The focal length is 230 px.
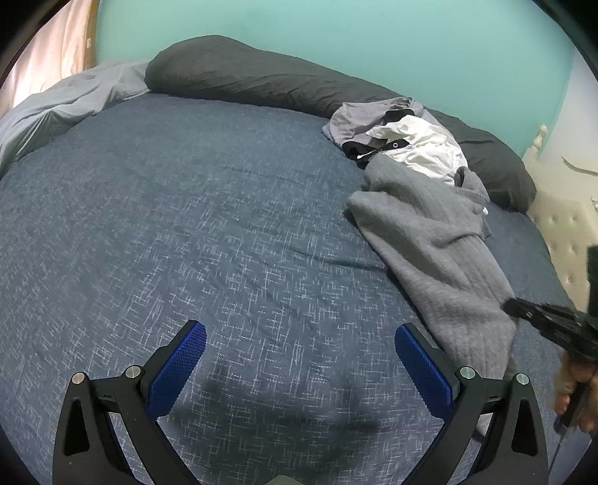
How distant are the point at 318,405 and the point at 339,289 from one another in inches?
5.14

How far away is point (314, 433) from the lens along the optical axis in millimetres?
149

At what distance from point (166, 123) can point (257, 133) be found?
0.232 meters

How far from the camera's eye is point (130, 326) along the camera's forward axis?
0.162m

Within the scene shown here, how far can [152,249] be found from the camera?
0.719 feet

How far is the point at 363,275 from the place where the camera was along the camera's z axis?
0.920 ft

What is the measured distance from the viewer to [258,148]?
42.3 centimetres

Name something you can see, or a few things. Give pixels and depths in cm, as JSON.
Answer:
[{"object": "blue woven bedspread", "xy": [187, 224], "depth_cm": 25.7}]

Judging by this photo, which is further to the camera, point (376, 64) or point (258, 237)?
point (376, 64)

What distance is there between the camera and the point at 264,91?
23.06 inches

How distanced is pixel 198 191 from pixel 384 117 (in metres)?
0.496

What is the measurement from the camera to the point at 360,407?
17.1 cm

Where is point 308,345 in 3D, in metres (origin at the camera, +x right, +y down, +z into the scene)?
(0.007, 0.087, 0.204)

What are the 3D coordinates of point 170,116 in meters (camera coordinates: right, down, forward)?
(-0.338, -0.353, 0.450)

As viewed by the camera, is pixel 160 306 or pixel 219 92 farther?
pixel 219 92

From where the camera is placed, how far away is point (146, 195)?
26.6 centimetres

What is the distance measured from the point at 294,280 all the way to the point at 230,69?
727 mm

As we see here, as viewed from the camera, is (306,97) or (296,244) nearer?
(296,244)
